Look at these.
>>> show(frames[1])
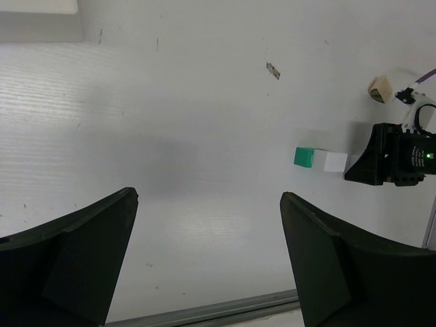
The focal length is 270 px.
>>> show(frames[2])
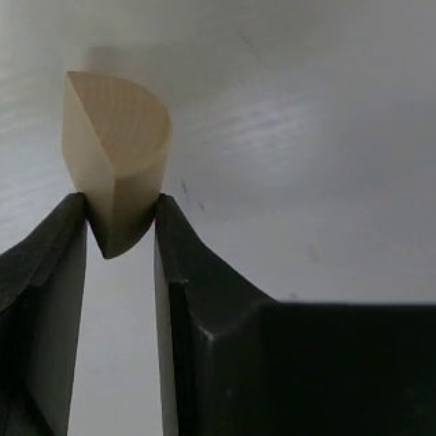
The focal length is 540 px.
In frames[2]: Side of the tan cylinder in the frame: left.
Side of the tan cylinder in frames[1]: right.
